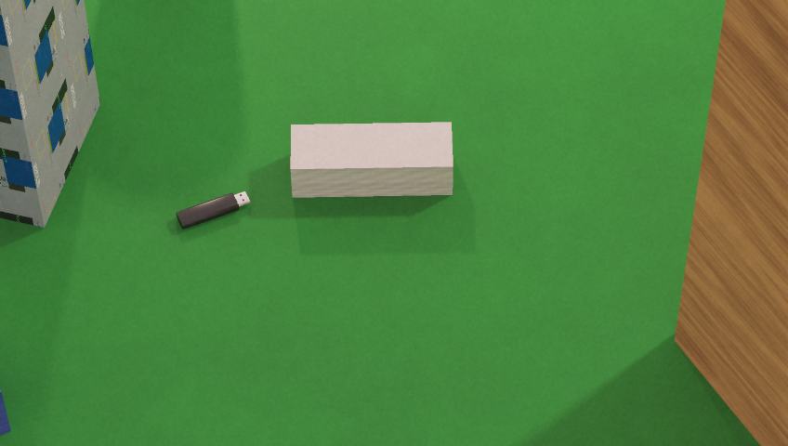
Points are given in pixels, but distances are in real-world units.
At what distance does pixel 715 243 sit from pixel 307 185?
250 mm

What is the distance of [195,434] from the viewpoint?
4.039 ft

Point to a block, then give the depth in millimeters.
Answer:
[372, 160], 1307 millimeters

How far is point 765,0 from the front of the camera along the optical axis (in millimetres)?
1026

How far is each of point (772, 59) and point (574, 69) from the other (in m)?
0.341

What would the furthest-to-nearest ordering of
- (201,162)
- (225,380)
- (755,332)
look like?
1. (201,162)
2. (225,380)
3. (755,332)

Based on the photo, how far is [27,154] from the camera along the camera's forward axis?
1261mm

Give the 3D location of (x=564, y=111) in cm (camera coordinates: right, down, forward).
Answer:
(9.5, -6.2, 135.9)

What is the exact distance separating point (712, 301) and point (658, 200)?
13.0 centimetres

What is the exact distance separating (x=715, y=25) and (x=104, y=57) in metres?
0.351

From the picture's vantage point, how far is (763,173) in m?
1.095

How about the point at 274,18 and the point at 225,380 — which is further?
the point at 274,18

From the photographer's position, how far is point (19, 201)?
1.297 metres

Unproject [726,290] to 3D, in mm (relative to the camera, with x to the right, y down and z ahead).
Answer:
(162, 33, 1183)

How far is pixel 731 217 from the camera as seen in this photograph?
1143mm

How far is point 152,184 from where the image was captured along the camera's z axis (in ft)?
4.361

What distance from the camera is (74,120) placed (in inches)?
52.10

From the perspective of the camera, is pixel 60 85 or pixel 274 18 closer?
pixel 60 85
